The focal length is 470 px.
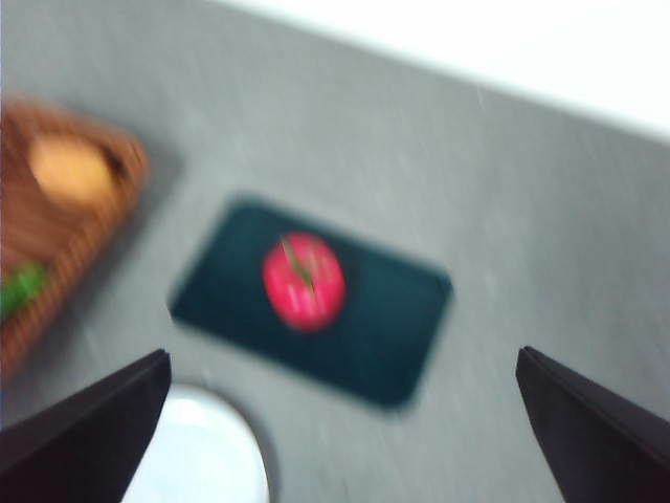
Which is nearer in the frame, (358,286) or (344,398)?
(344,398)

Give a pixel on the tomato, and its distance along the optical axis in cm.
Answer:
(304, 281), 43.2 cm

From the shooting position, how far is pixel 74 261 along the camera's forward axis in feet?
1.429

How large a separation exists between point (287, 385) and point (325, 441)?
64 millimetres

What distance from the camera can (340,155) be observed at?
0.564 metres

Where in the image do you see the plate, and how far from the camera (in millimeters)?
(204,461), 431 millimeters

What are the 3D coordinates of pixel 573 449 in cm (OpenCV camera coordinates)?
(4.7, 4.1, 9.7)

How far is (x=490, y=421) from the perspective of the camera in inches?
18.10

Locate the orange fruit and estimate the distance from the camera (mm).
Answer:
(71, 170), 461 mm

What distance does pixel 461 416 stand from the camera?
46.0 cm

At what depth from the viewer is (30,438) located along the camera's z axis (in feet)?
0.261

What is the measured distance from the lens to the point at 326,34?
635 mm

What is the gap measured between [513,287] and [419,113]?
0.798 feet

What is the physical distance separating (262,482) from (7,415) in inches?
9.83

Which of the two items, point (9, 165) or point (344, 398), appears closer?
point (344, 398)

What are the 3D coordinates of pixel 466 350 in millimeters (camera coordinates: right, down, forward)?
(126, 103, 484)

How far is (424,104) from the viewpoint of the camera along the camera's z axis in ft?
1.962

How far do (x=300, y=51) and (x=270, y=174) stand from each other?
18.8cm

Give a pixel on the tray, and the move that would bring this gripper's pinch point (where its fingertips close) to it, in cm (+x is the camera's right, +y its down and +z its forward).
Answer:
(387, 341), offset (4.4, 6.3, 35.7)

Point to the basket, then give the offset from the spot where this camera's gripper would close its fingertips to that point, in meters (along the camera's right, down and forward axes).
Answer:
(63, 220), offset (-0.301, -0.061, 0.385)

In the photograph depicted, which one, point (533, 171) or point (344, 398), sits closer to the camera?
point (344, 398)

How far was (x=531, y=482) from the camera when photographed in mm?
441
